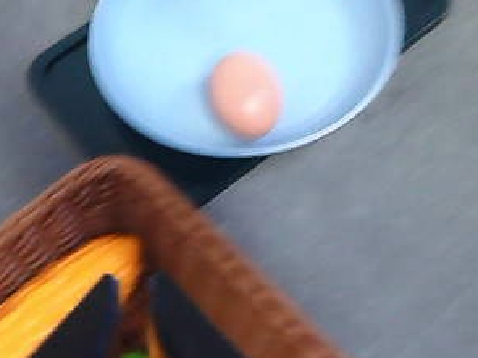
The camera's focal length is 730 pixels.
required jaw opening for the egg @ [246, 99]:
5 centimeters
the egg @ [246, 99] depth:
46 centimeters
